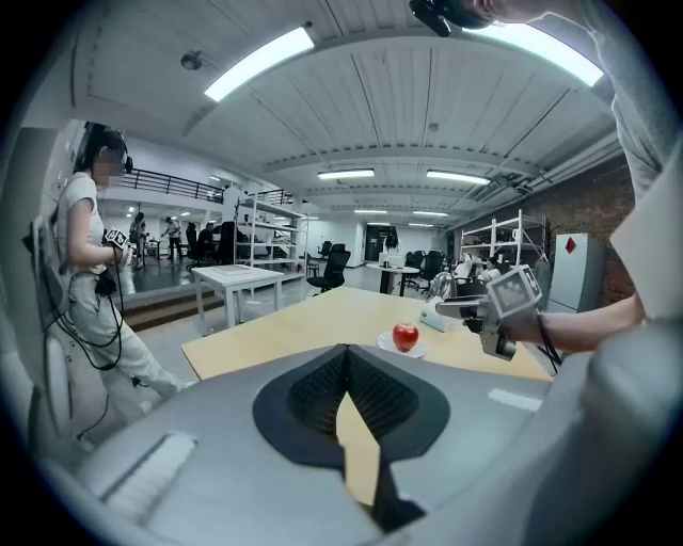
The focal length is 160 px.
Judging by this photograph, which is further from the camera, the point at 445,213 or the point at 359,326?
the point at 445,213

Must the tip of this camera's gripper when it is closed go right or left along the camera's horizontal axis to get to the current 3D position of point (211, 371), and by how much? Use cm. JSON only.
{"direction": "left", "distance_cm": 30.9}

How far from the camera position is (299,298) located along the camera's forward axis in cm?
314.7

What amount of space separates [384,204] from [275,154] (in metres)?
3.667

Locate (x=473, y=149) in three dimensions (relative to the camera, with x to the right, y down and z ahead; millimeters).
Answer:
(2116, -1955, 1847)

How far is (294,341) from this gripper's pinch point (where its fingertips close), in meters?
0.412

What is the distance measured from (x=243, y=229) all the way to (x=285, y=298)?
1774 mm

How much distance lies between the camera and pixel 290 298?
3103 millimetres

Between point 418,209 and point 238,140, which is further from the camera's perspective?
point 418,209

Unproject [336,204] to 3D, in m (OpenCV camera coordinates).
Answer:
(-0.256, -2.208, 5.275)

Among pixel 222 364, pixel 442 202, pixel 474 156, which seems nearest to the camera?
pixel 222 364

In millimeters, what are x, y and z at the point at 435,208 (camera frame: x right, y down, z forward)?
(3139, -2066, 4900)

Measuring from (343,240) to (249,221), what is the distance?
10.707 ft

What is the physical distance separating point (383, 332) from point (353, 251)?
5.030 metres

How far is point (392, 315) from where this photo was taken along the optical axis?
70.7cm

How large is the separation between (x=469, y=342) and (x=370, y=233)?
5.451m

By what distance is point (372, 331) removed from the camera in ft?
1.830

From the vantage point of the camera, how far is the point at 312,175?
3.711 meters

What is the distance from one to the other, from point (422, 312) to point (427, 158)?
2761mm

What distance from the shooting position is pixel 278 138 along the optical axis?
2178 mm

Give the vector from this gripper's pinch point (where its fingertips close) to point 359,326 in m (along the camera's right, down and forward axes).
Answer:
(0.048, 0.166, 0.473)

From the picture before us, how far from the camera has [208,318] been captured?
5.792 feet

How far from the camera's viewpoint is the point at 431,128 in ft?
5.503

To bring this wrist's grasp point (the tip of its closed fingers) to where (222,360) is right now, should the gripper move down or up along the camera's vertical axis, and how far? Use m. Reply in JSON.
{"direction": "down", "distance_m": 0.176}

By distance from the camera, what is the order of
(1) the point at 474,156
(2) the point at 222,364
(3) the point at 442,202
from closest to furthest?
(2) the point at 222,364, (1) the point at 474,156, (3) the point at 442,202

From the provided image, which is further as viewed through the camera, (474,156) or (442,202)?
(442,202)

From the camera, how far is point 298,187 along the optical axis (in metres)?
4.387
